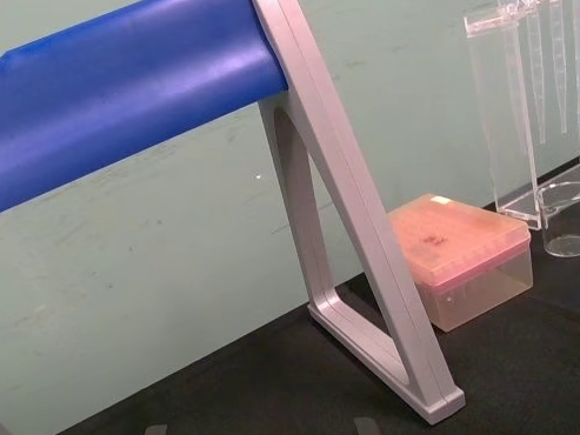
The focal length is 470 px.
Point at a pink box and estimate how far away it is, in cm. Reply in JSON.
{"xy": [459, 256], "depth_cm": 29.3}
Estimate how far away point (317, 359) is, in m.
0.354
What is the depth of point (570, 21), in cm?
27.8
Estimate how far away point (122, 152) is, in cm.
22.4
